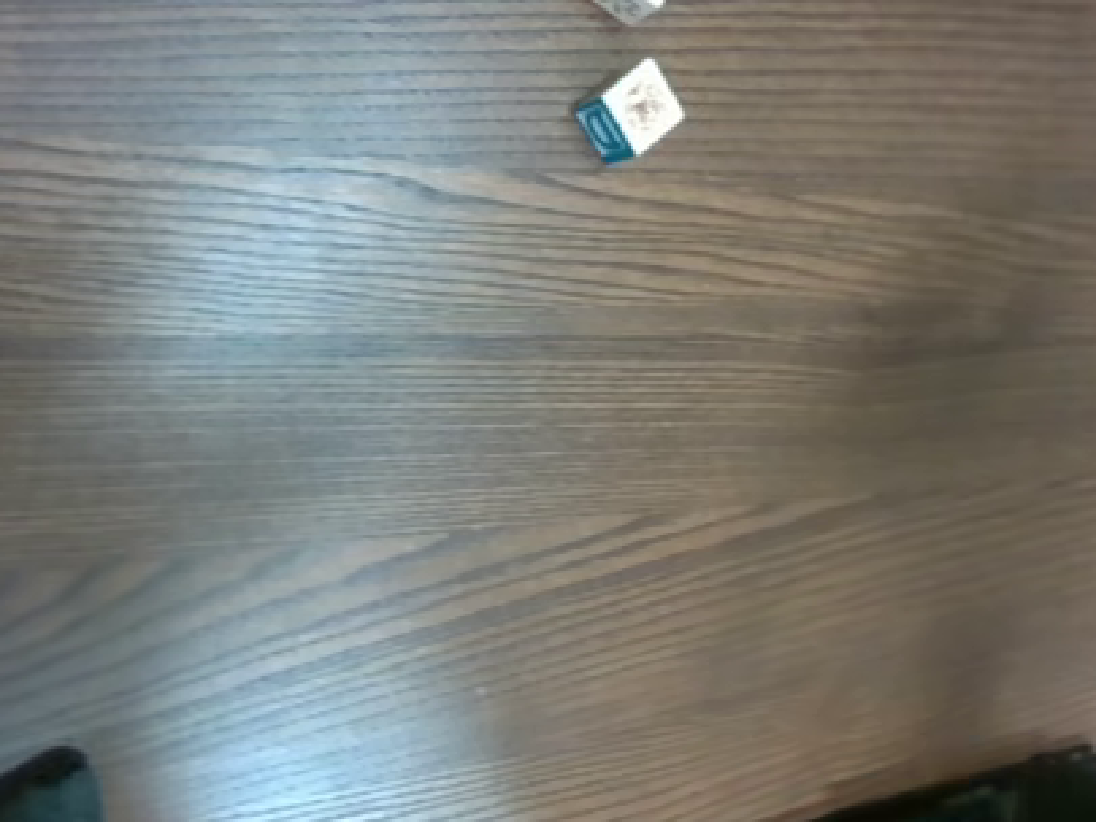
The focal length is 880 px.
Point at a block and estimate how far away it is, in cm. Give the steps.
Position in the image: (629, 112)
Edges: (594, 140), (671, 89)
Size in pixels = √((671 - 594)² + (140 - 89)²) = 92 px
Actual size ≈ 3.9 cm
Depth = focal length × actual size / size in pixels = 880 × 3.9 / 92 = 37.3 cm
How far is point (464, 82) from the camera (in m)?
0.38
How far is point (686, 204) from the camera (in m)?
0.43
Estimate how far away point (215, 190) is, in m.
0.34
